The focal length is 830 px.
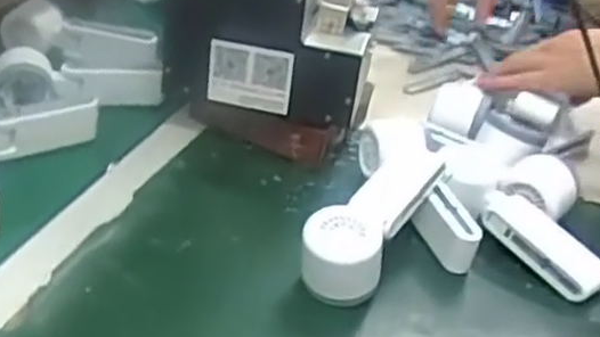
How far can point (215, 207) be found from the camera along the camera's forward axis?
0.682 m

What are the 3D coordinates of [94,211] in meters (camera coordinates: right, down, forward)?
(-0.164, 0.034, 0.650)

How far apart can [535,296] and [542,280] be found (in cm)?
1.7

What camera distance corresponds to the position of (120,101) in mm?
786

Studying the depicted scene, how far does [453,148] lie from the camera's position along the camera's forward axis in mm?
729

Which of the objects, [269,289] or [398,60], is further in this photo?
[398,60]

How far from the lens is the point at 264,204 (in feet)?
2.310

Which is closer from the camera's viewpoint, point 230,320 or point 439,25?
point 230,320

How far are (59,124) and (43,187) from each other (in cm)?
5.7

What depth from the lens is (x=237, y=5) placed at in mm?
682

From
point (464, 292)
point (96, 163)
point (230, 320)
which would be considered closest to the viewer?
point (230, 320)

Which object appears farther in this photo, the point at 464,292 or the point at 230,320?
the point at 464,292

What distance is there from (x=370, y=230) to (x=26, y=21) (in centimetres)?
45.2

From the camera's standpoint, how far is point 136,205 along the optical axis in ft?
2.118

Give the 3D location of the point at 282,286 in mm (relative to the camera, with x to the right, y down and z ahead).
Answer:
(-14, 89, 629)

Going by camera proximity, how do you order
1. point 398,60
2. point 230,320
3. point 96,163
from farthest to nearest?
point 398,60 > point 96,163 > point 230,320

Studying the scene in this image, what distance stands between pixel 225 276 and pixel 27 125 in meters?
0.217

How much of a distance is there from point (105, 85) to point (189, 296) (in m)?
0.271

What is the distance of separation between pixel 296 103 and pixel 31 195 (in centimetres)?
24.7

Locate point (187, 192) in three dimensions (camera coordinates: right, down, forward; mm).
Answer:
(-94, 20, 683)

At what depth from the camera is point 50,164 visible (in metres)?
0.721

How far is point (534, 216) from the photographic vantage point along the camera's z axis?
688mm

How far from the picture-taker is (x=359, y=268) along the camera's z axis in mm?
583
